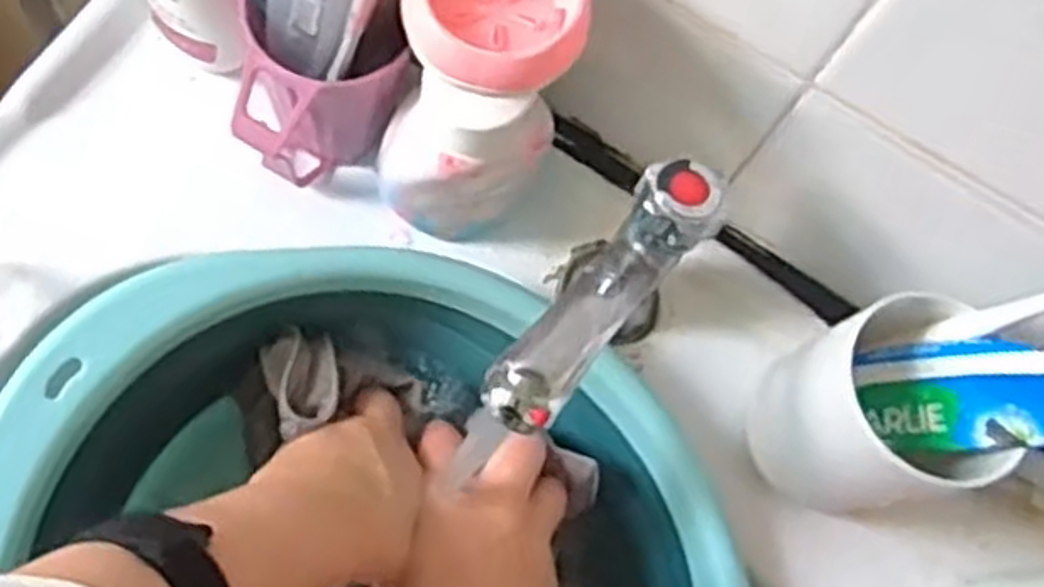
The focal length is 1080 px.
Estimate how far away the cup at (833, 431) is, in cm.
43.3
